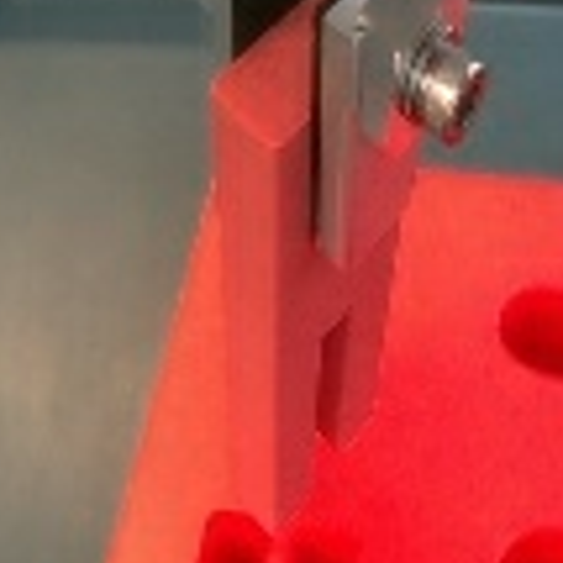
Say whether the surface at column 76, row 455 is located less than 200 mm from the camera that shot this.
Nope
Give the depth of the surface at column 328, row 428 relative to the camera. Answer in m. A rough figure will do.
Close to 0.20 m.
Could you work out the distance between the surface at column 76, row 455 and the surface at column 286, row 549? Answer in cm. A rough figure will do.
I get 11 cm.
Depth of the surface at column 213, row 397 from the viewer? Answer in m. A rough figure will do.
Somewhere near 0.25 m.
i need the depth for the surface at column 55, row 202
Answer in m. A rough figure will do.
I'd say 0.37 m.
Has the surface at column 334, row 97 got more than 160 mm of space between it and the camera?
Nope
